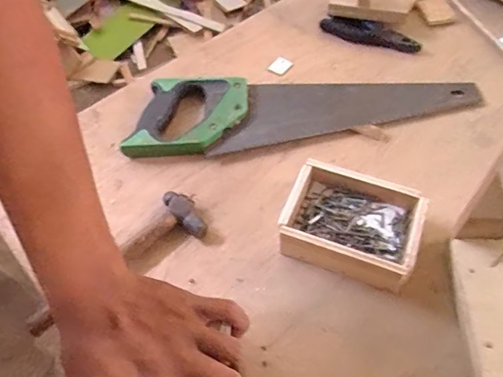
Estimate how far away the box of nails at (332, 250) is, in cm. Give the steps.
Edges: (284, 204), (419, 248)
Actual span parallel to the image plane ≈ 14.2 cm
Span in the image = √((419 − 284)² + (248 − 204)²) = 142 px
Focal length ≈ 460 px
Depth = focal length × actual span ÷ span in the image = 460 × 14.2 ÷ 142 = 46.0 cm
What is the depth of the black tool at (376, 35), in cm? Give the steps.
Edges: (319, 26), (421, 45)
Actual span parallel to the image plane ≈ 14.7 cm
Span in the image = √((421 − 319)² + (45 − 26)²) = 104 px
Depth = focal length × actual span ÷ span in the image = 460 × 14.7 ÷ 104 = 65.0 cm
